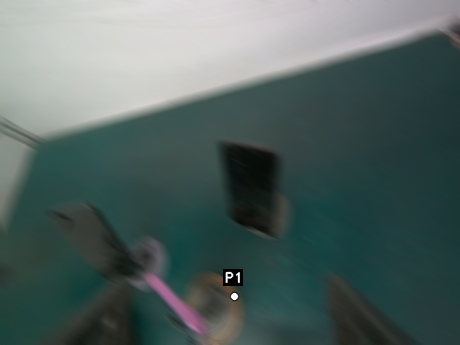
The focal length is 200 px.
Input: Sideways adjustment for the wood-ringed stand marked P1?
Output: Right: 0.6in
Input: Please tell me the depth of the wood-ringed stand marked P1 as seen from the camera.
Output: 12.9in
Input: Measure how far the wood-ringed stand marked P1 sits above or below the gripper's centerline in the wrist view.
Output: Down: 9.1in
